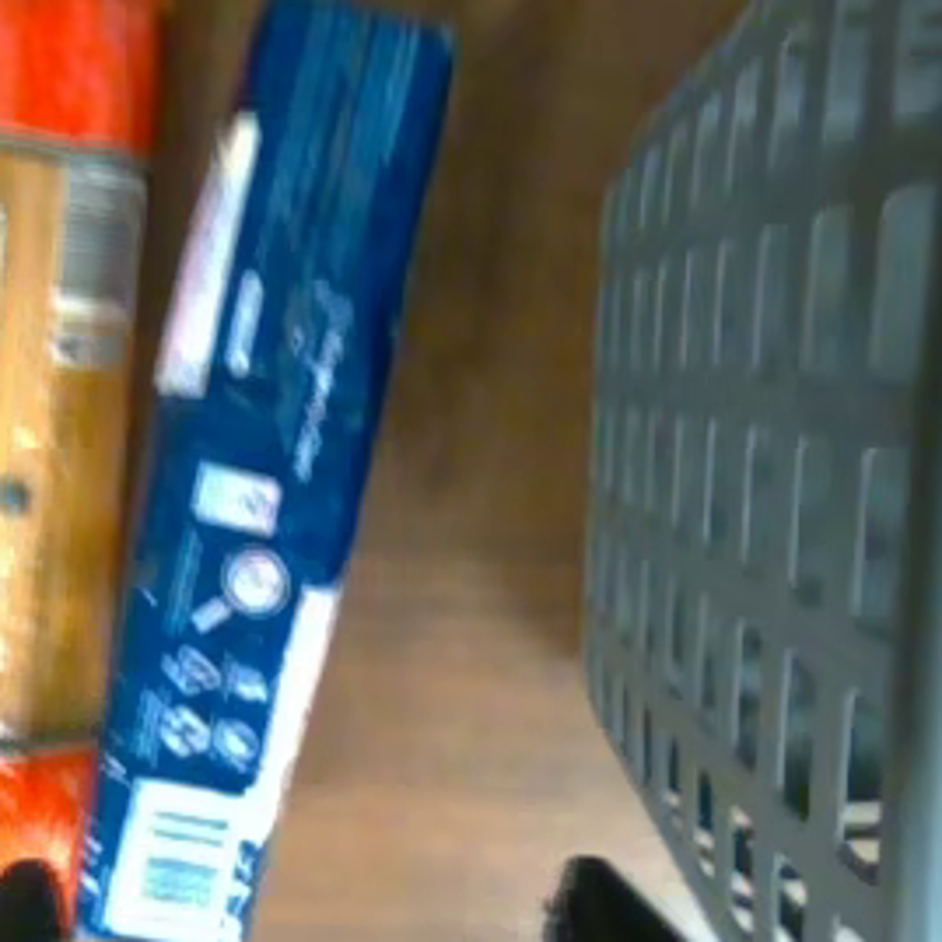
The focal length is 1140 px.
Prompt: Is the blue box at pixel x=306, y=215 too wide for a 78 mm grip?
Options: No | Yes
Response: No

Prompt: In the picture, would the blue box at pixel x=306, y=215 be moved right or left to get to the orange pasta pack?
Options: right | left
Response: left

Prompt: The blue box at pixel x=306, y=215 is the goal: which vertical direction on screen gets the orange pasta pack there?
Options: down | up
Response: down

